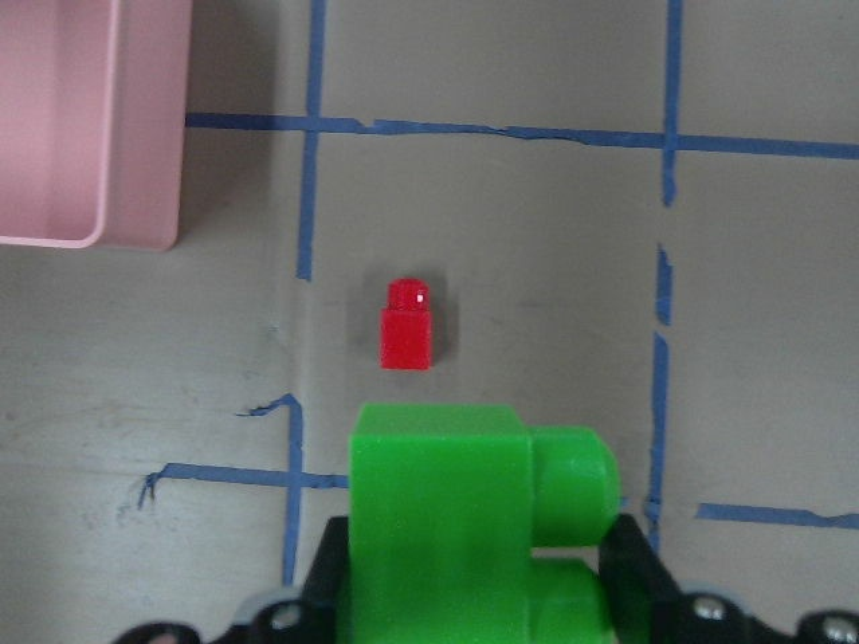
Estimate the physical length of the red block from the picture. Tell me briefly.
The overall length of the red block works out to 59 mm.
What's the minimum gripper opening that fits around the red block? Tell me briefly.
The span of the red block from edge to edge is 33 mm.
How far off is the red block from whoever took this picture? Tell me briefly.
From where the picture was taken, the red block is about 398 mm away.
